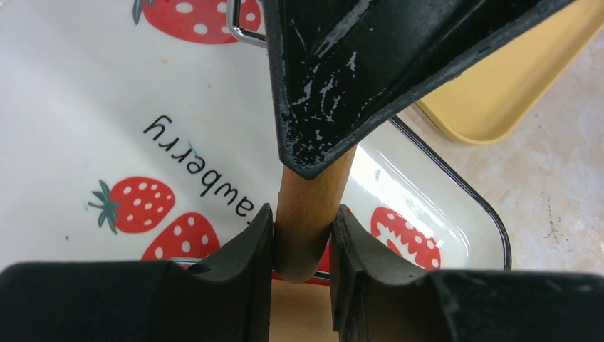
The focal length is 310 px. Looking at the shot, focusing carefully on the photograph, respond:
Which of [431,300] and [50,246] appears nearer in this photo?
[431,300]

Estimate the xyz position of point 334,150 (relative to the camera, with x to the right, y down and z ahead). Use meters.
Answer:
(0.007, -0.006, 0.084)

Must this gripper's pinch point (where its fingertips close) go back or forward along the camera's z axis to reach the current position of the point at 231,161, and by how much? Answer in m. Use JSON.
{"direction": "forward", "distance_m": 0.036}

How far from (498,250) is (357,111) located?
0.193m

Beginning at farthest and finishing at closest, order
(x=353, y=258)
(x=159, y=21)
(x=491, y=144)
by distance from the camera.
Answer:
(x=491, y=144) > (x=159, y=21) > (x=353, y=258)

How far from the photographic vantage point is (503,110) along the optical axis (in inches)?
8.76

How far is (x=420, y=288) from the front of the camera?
41 mm

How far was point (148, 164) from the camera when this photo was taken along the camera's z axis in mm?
177

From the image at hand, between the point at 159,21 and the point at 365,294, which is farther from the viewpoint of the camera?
the point at 159,21

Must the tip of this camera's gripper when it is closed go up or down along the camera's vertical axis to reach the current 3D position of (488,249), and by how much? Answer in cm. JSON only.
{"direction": "down", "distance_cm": 3.5}

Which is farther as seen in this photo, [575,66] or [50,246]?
[575,66]

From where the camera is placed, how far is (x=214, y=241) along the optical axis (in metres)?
0.178

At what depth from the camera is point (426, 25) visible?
66 mm

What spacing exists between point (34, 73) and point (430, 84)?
0.695 ft

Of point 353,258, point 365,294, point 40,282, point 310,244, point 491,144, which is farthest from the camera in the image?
point 491,144

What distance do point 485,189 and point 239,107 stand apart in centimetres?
17.8

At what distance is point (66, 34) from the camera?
177 millimetres

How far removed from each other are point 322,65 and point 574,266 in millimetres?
260

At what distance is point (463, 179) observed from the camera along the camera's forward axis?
0.200 meters

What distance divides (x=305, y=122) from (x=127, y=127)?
0.143 metres

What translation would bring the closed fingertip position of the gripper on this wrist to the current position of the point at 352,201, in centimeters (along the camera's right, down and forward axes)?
(2.9, 0.0, 4.5)

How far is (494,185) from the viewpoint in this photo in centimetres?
21.8

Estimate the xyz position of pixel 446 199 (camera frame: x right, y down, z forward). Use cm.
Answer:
(9.4, 1.9, 20.6)

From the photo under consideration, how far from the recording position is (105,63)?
179 mm

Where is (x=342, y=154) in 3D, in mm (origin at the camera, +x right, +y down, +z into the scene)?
(10, -5, 86)

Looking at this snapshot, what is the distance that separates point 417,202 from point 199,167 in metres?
0.140

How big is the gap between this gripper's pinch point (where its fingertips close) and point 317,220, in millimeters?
38
